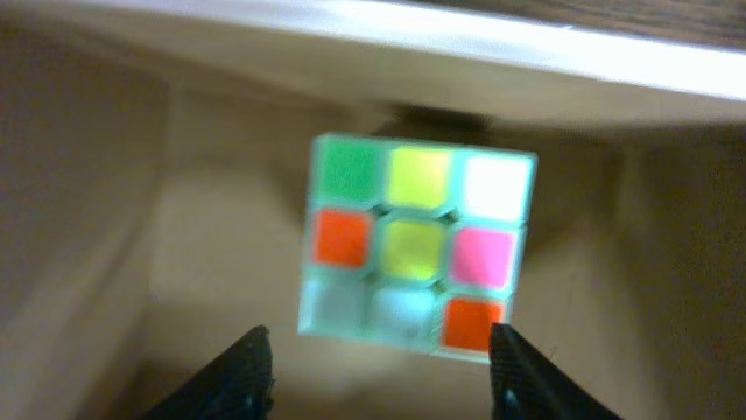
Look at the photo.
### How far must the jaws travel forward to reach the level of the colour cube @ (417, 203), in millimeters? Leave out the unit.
18

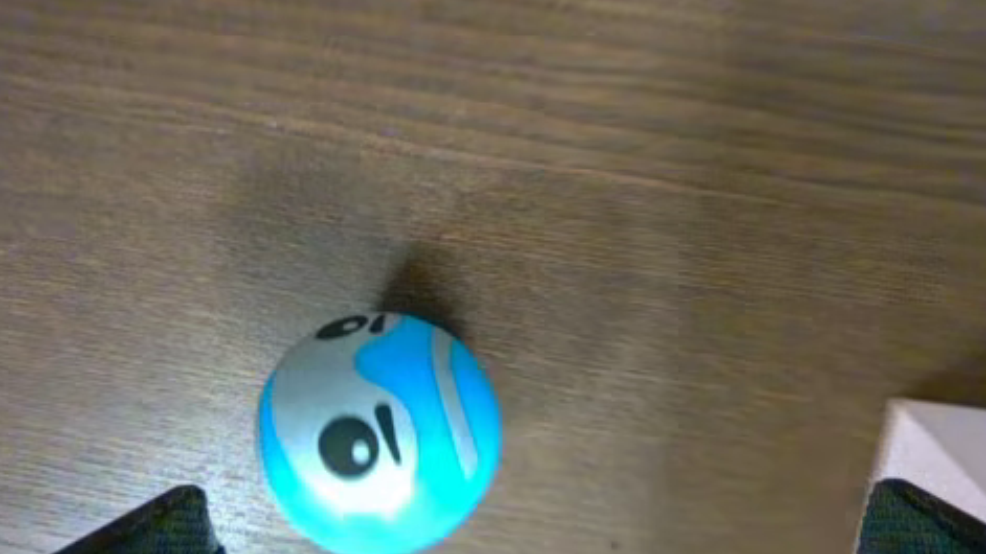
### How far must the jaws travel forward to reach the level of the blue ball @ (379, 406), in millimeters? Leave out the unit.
50

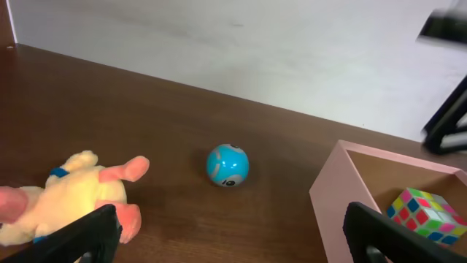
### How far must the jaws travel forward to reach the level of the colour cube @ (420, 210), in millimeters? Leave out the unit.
163

